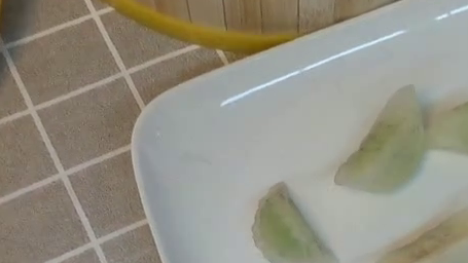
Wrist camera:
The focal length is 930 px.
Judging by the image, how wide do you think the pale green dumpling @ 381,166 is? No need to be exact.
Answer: 3 centimetres
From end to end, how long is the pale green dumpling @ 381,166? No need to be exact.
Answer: 5 centimetres
